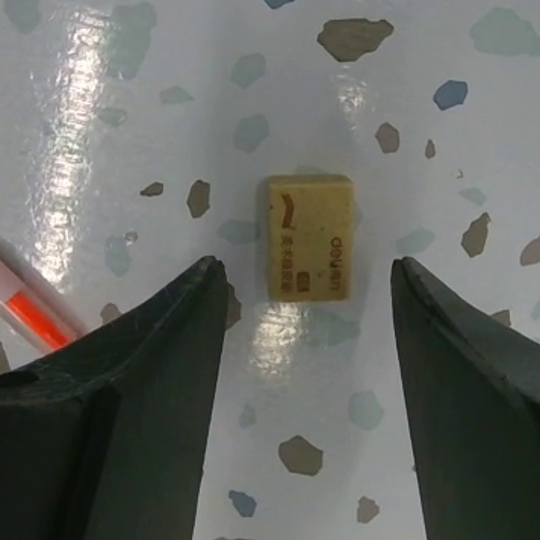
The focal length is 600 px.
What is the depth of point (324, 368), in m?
0.178
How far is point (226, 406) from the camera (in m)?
0.178
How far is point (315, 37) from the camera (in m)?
0.154
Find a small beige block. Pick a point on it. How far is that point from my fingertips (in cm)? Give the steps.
Where the fingertips would meet: at (305, 271), depth: about 14.9 cm
Small beige block: at (310, 206), depth: about 15.2 cm
Ahead = object depth - fingertip depth = 15.2 - 14.9 = 0.3 cm
Right of the fingertips: about 0.1 cm
Down from the fingertips: about -1.6 cm
Straight-line distance = sqrt(ahead^2 + right^2 + down^2) = sqrt(0.3^2 + 0.1^2 + (-1.6)^2) = 1.6 cm
